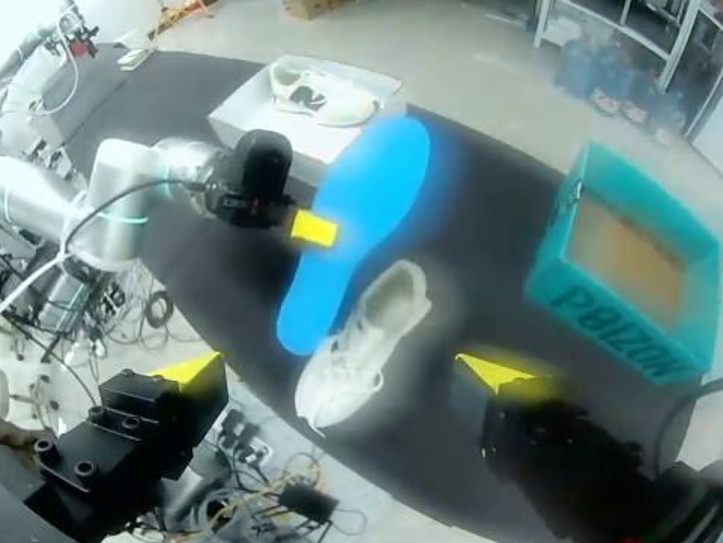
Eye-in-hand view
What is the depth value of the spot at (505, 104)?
approx. 166.8 cm
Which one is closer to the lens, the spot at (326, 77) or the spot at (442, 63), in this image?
the spot at (326, 77)
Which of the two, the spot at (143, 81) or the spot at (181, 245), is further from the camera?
the spot at (143, 81)
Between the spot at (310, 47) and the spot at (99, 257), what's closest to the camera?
the spot at (99, 257)
